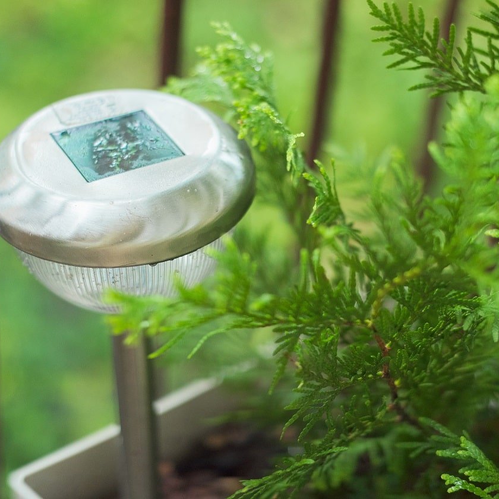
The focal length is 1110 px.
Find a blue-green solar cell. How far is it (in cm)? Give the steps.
Pixel: (116, 144)
Edges: (61, 148), (173, 142)
Size in pixels = sqrt((173 - 61)^2 + (148 - 142)^2) = 112 px
Real size ≈ 4.8 cm
Depth = focal length * real size / size in pixels = 1110 * 4.8 / 112 = 47.6 cm
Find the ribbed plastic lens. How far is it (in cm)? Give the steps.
Pixel: (121, 278)
Edges: (43, 283), (214, 269)
Size in pixels = sqrt((214 - 43)^2 + (283 - 269)^2) = 172 px
Real size ≈ 7.2 cm
Depth = focal length * real size / size in pixels = 1110 * 7.2 / 172 = 46.5 cm
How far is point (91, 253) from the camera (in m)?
0.436
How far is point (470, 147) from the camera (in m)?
0.388
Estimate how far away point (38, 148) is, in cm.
47.1
